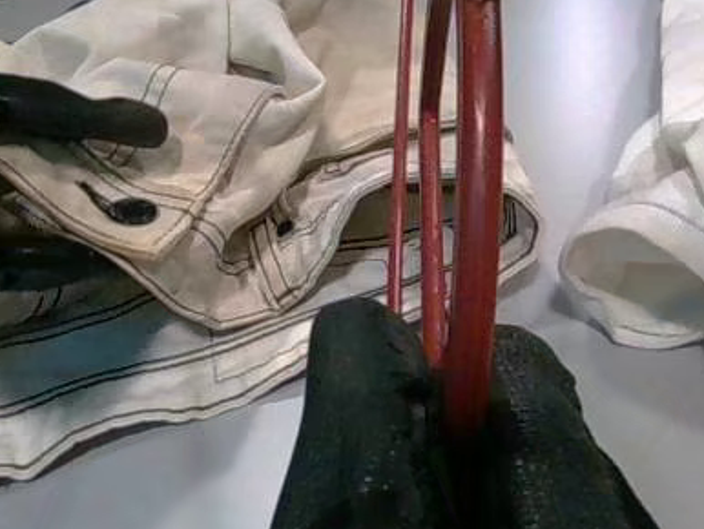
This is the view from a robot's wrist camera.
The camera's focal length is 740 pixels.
Q: Which is the more faraway one, point <194, 321> or point <480, 228>?
A: point <194, 321>
Q: Of the two, point <90, 152> and point <216, 35>, which is closest to the camera?
A: point <90, 152>
Q: Let me check the distance from point <482, 61> to point <216, 35>. In m, please.
A: 0.317
Q: Point <323, 93> or point <482, 61>: which one is nearer the camera?
A: point <482, 61>
Q: Please report the distance between the lens and point <298, 92>. In m, please.
A: 0.318
Q: Please give distance of point <323, 93> from point <480, 228>. In m, please.
A: 0.262
Q: Now find how far point <194, 321> is from point <90, 152>. In m, please.
A: 0.074
